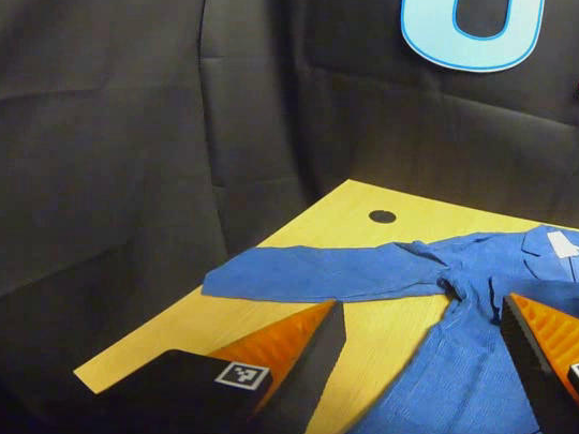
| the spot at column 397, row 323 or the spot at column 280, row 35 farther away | spot at column 280, row 35 |
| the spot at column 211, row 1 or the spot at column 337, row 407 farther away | spot at column 211, row 1 |
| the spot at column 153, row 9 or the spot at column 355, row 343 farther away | spot at column 153, row 9 |
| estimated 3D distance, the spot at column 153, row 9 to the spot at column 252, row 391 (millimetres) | 781 |
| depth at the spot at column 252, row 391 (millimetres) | 81 |
